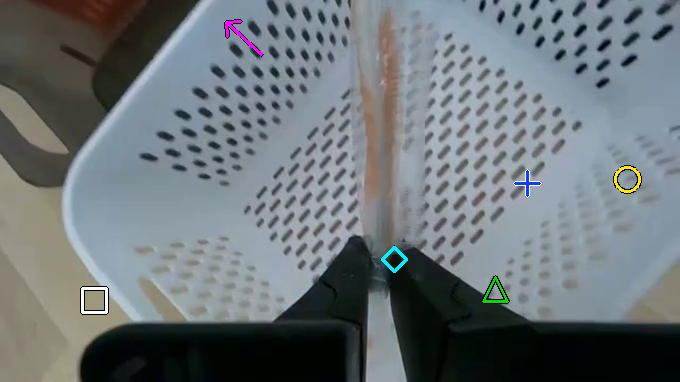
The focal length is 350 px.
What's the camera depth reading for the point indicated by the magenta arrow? 4.7 inches
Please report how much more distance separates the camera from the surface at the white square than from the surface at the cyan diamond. 4.9 inches
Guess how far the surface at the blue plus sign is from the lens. 6.5 inches
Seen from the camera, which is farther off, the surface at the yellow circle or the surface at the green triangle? The surface at the green triangle
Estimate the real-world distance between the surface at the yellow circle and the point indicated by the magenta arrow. 6.3 inches
